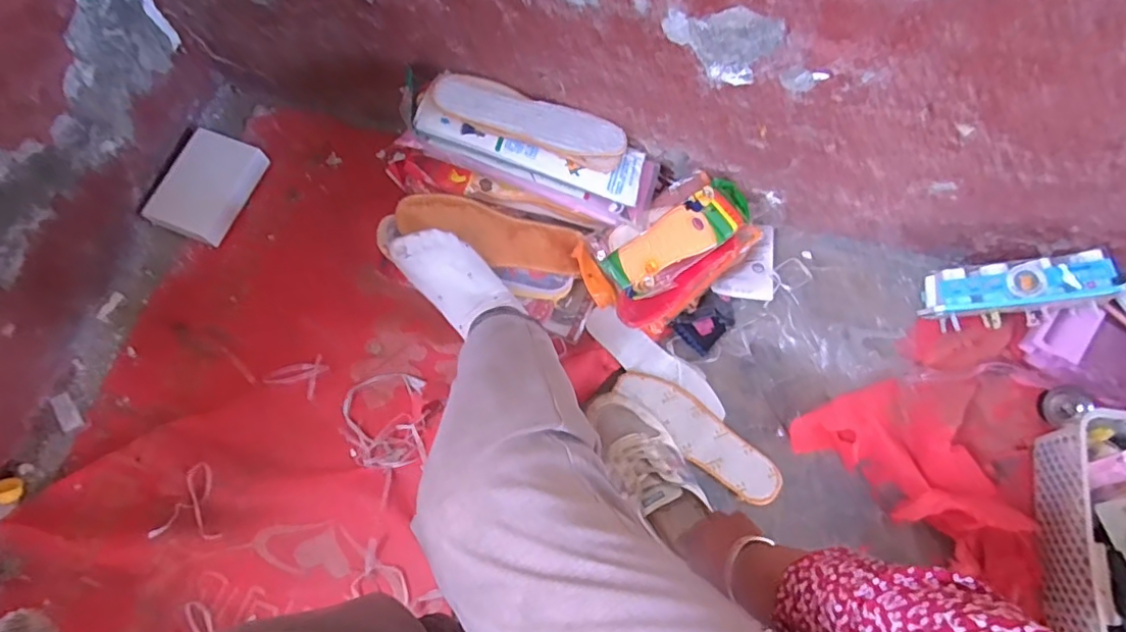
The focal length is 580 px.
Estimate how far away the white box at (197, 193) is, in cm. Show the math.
Opposite edges: (236, 139), (175, 232)
Actual span ≈ 16.1 cm
Span in the image = √((236 − 175)² + (232 − 139)²) = 111 px
Depth = focal length × actual span / span in the image = 580 × 16.1 / 111 = 84.1 cm
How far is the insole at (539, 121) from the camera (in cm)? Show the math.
Opposite edges: (429, 84), (624, 154)
Actual span ≈ 25.1 cm
Span in the image = √((624 − 429)² + (154 − 84)²) = 207 px
Depth = focal length × actual span / span in the image = 580 × 25.1 / 207 = 70.3 cm
